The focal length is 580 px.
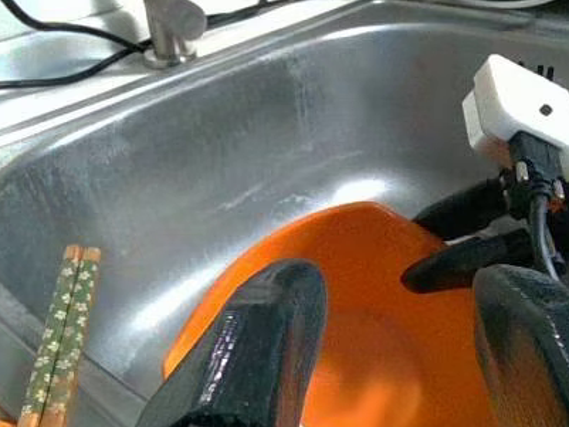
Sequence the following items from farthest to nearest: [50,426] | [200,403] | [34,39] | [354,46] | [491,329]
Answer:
[354,46] → [34,39] → [50,426] → [491,329] → [200,403]

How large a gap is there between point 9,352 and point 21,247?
0.145 metres

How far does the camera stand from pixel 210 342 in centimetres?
7.3

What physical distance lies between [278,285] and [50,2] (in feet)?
1.538

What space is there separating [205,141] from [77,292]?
11.20 inches

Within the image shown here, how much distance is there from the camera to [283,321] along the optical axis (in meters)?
0.076

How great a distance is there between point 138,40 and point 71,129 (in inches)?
6.48

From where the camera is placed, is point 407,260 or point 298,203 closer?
point 407,260

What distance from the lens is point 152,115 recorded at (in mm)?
441

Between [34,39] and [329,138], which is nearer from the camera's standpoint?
[34,39]

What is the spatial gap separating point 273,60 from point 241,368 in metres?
0.472

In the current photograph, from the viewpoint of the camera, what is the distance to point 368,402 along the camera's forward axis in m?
0.309

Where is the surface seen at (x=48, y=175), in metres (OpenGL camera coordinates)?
(-0.151, 0.024, -0.386)

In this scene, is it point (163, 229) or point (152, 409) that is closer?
point (152, 409)

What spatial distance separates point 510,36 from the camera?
51.1 cm

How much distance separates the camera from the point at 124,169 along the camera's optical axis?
433 millimetres

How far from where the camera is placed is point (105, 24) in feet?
1.678

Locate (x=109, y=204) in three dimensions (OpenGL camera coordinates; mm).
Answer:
(-126, 6, -431)

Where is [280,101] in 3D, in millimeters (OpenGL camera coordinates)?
(-3, 102, -530)

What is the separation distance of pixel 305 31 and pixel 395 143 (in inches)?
5.99

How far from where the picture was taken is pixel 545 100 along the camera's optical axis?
9.24 inches

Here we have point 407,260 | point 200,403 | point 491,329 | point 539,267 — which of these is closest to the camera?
point 200,403

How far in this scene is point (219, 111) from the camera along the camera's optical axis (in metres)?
0.485
